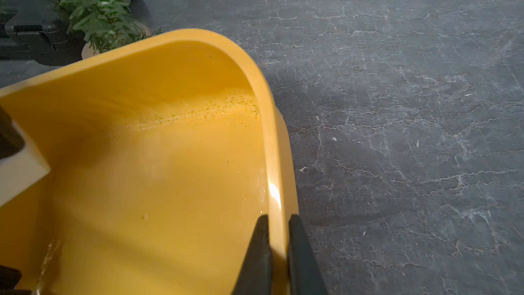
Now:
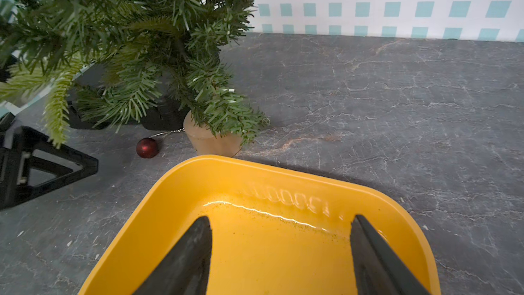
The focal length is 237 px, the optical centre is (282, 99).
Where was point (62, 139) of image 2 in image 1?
moved
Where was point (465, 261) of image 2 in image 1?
[362, 162]
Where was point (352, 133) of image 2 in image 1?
[279, 61]
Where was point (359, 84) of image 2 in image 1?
[290, 14]
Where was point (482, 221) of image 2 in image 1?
[381, 129]
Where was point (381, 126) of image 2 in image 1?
[307, 54]
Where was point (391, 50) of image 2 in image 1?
out of view
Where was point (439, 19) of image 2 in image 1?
out of view
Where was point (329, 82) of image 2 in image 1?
[260, 11]
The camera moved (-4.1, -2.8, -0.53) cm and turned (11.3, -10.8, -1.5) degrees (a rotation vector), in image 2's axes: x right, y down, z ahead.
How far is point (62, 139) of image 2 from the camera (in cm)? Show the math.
Match in image 1: it moved, so can't triangulate
Estimated depth ~ 16.7 cm
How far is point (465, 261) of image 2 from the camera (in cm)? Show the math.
Match in image 1: (362, 162)
Lens distortion: small, but non-square pixels can throw off triangulation
Estimated depth ~ 21.0 cm
